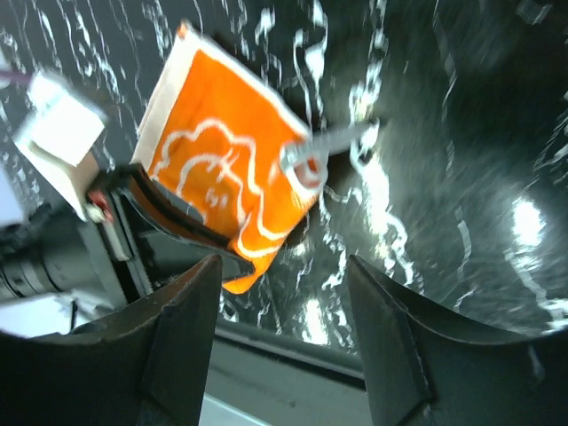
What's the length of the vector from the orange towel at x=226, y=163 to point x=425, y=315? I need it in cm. Around 24.5 cm, point to point.
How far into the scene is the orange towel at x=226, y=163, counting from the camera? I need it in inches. Around 11.8 in.
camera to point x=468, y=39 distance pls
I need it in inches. Roughly 7.3 in.
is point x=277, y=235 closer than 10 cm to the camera no
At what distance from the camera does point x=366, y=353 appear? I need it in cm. I'd say 11.6 cm.
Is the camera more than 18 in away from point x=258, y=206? no
